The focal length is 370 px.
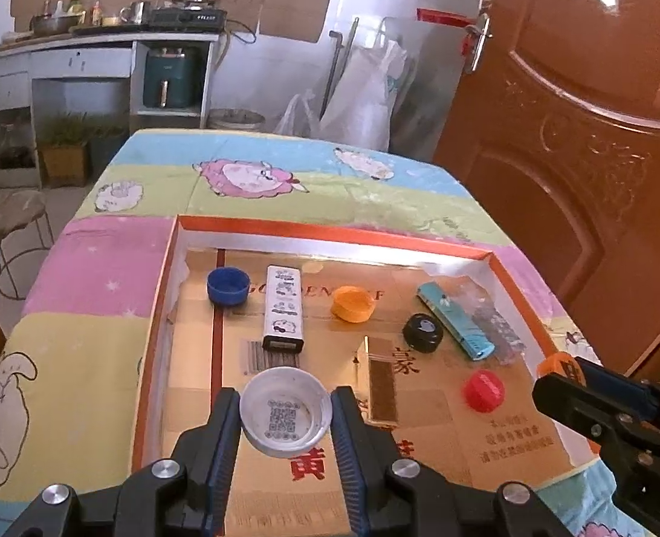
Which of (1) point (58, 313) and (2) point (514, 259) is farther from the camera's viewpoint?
(2) point (514, 259)

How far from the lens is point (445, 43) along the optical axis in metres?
1.415

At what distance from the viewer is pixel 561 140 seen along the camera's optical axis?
63.5 cm

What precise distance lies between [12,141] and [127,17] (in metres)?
0.852

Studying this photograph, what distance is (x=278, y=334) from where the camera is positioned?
0.720 ft

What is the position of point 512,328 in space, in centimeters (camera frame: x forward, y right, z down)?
(31.0, 17.0, 5.1)

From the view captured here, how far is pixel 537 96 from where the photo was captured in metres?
0.686

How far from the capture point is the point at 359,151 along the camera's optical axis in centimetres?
59.5

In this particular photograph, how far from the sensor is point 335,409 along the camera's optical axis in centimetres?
10.8

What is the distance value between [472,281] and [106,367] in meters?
0.324

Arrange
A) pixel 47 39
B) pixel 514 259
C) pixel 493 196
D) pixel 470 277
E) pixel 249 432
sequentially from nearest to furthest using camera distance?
1. pixel 249 432
2. pixel 470 277
3. pixel 514 259
4. pixel 493 196
5. pixel 47 39

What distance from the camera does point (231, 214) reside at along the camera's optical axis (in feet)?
1.142

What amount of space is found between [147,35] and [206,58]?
29.8 centimetres

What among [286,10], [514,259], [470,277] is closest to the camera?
[470,277]

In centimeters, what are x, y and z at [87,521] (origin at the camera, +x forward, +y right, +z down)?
(5.3, -5.1, 5.4)

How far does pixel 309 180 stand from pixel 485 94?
0.705 meters

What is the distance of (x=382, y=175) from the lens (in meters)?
0.533

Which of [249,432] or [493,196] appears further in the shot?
[493,196]

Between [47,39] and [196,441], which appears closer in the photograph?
[196,441]

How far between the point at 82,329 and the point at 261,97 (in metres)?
1.907

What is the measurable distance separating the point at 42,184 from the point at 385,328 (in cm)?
187.1

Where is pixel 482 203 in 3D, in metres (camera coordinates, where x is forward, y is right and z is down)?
(0.891, 0.394, -0.171)

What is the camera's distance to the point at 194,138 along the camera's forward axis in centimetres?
49.5
